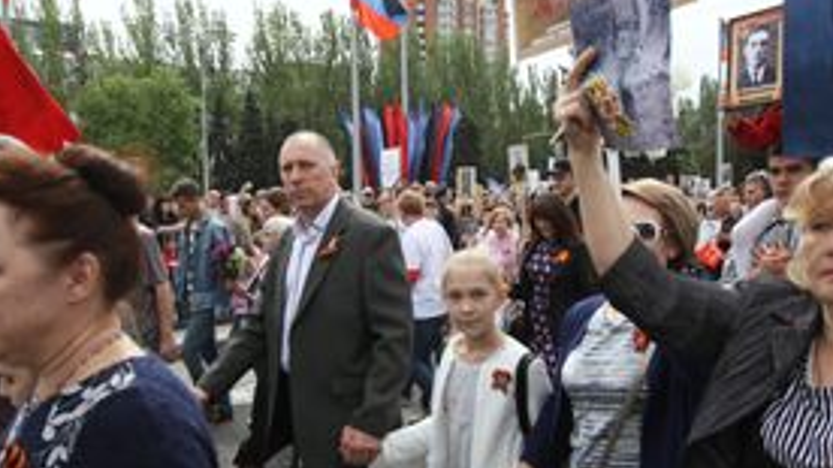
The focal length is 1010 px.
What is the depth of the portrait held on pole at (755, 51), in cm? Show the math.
Opposite edges: (752, 11), (751, 107)
Physical size ≈ 36.0 cm
Apparent size = √((752 − 751)² + (107 − 11)²) = 96 px
Depth = focal length × physical size / apparent size = 1010 × 36.0 / 96 = 378.8 cm
